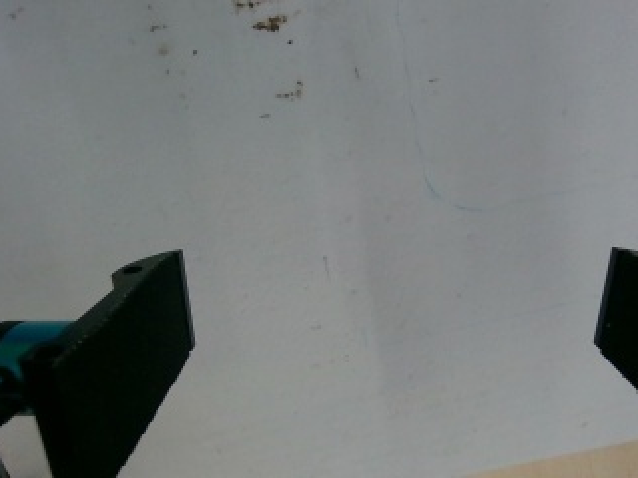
The direct distance between the surface at 331,351 and the surface at 611,239 works out to seven inches.
The surface at 611,239 lies at roughly ten inches from the camera.
Along the camera's viewing axis, the surface at 533,351 is eleven inches out.
